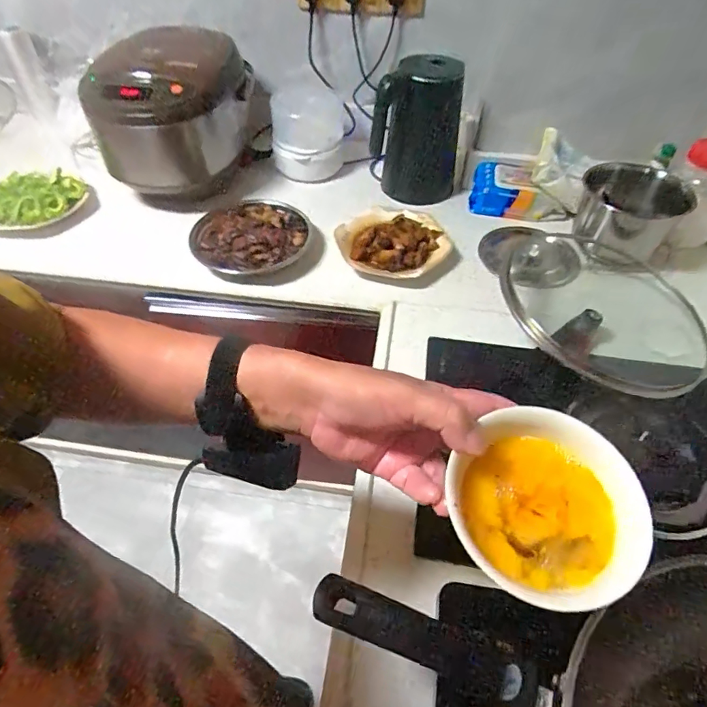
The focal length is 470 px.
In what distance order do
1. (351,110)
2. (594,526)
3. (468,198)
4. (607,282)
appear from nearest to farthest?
(594,526)
(607,282)
(468,198)
(351,110)

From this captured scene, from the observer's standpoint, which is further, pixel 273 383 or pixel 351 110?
pixel 351 110

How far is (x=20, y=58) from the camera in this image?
111.2 centimetres

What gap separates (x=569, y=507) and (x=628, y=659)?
0.243 m

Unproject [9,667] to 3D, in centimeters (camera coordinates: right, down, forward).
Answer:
(-12.6, 11.5, 17.2)

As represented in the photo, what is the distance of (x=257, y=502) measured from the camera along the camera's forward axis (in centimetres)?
136.0

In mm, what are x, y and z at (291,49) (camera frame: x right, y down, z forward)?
(-144, -704, 1087)

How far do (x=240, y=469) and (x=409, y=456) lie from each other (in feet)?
0.441

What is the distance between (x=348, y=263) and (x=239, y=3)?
2.485 ft

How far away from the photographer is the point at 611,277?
85.8 cm

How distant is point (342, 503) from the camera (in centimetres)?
135.4

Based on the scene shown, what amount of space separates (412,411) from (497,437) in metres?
0.062

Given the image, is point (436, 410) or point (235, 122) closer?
point (436, 410)

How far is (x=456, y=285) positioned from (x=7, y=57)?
118.9cm

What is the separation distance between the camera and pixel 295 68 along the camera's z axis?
110.7cm

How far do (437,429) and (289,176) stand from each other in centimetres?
90.7

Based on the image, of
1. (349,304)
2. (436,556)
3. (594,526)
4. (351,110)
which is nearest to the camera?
(594,526)

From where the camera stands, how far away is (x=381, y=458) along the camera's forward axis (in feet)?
1.011

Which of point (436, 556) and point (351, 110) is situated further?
point (351, 110)

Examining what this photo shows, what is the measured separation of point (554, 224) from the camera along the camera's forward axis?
947mm

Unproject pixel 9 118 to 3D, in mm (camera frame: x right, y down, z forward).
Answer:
(-916, -627, 1251)

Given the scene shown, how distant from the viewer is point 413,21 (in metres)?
1.026

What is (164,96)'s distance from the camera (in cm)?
84.2
